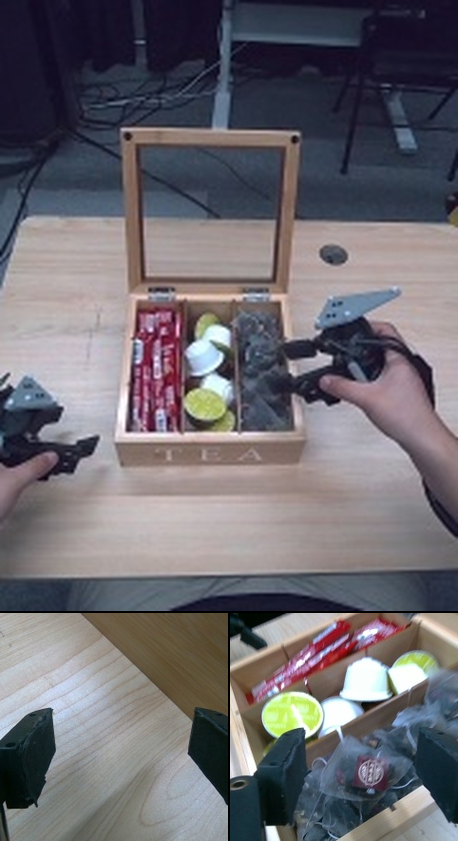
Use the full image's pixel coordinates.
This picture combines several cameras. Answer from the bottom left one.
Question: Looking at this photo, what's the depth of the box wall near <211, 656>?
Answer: 102 mm

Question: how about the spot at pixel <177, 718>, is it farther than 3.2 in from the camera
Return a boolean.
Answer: True

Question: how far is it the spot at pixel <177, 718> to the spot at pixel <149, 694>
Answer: 25 mm

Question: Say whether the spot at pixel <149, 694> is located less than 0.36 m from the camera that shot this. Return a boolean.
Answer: True

